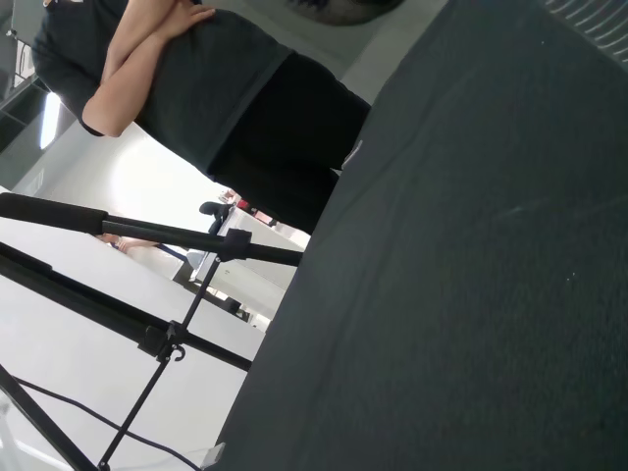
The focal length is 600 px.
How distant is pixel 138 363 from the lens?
1.940 meters

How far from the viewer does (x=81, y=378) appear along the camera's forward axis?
1845mm

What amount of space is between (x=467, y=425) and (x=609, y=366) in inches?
2.43

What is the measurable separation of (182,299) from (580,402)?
2.320 meters

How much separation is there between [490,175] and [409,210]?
0.328ft

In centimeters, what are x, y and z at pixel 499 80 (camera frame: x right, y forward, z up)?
(12.0, 39.5, 10.2)

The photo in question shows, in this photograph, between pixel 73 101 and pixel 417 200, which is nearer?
pixel 417 200

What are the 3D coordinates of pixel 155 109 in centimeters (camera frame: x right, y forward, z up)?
(-39.1, 146.2, 30.9)

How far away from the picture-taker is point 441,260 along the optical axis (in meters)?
0.316

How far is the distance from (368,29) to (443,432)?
6.038 feet

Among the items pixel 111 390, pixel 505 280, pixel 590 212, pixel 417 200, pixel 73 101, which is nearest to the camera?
pixel 590 212

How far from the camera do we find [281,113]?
1461 mm

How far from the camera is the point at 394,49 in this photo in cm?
193.9

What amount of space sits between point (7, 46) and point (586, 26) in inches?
278.05

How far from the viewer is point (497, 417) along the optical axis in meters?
0.201

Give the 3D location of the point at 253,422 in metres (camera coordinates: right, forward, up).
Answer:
(-0.050, 0.483, -0.150)

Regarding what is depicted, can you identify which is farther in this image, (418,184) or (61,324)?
(61,324)

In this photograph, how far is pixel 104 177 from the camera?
6935 millimetres

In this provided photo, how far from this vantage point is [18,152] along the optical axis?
268.90 inches

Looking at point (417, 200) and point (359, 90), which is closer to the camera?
point (417, 200)

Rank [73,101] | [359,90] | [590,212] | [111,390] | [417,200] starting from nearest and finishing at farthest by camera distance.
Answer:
[590,212] → [417,200] → [73,101] → [111,390] → [359,90]

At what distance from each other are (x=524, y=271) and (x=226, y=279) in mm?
2435

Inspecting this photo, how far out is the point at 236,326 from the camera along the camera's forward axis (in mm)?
2547
